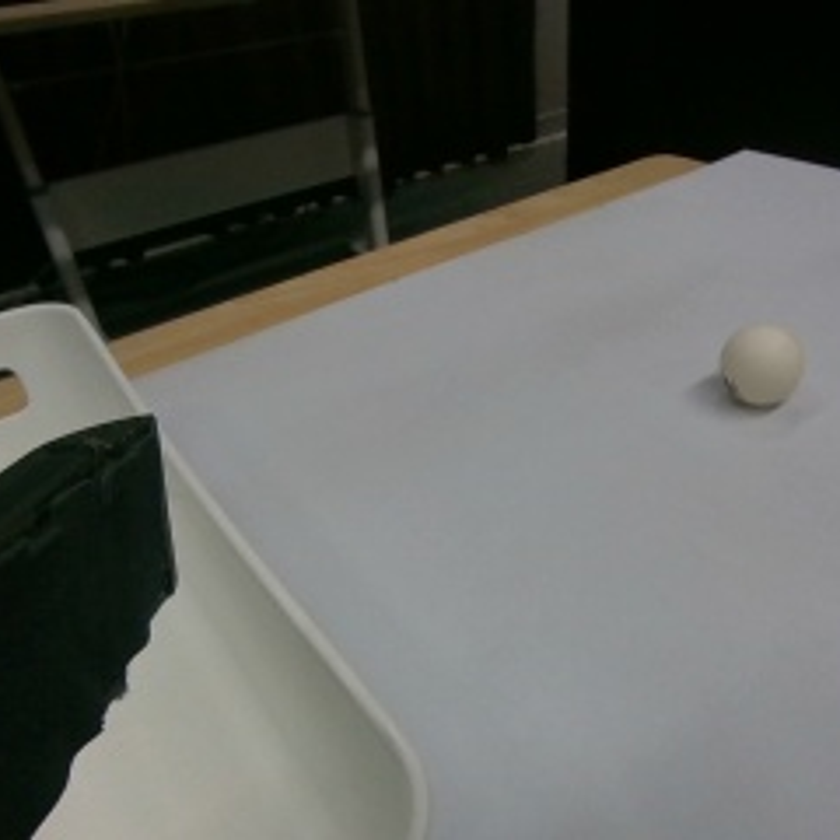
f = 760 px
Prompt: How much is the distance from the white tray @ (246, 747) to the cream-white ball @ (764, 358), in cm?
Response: 27.7 cm or so.

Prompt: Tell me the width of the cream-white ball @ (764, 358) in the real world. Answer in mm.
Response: About 37 mm.

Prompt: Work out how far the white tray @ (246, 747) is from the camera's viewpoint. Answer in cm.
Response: The depth is 24.0 cm.

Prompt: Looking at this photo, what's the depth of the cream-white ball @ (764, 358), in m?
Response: 0.360 m.

